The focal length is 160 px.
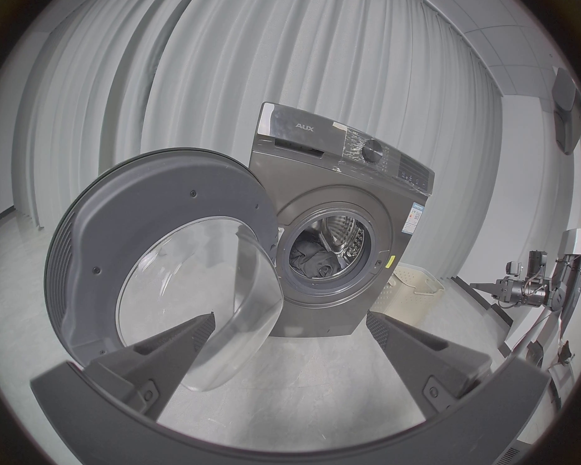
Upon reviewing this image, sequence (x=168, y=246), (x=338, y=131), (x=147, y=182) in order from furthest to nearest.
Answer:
(x=338, y=131) > (x=168, y=246) > (x=147, y=182)

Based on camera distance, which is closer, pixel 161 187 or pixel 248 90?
pixel 161 187

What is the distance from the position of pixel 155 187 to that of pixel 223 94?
834 millimetres

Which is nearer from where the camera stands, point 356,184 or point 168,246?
point 168,246

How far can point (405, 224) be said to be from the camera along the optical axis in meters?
0.487

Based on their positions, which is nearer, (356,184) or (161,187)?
(161,187)

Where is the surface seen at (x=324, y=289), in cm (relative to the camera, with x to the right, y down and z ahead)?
(12.7, 20.9, 57.4)

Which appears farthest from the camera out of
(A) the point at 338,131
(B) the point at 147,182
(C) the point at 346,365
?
(C) the point at 346,365

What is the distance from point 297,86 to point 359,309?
3.683 feet

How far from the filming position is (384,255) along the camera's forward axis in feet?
1.760

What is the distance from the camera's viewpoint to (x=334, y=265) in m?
0.625

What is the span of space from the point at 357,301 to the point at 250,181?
2.034 ft

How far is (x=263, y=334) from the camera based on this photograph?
0.306 m

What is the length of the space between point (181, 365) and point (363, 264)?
591 millimetres

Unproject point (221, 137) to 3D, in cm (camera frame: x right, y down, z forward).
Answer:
(-35.0, -48.8, 71.9)

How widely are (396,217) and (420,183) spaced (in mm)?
139

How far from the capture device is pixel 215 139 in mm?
700

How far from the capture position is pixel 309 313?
0.601 m

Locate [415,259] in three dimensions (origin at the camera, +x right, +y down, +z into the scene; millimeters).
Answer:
(1195, 258, 1305)

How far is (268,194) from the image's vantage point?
401 millimetres

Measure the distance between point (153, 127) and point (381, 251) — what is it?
1.223 meters

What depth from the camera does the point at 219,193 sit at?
0.642 feet

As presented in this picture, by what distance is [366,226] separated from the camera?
470 millimetres
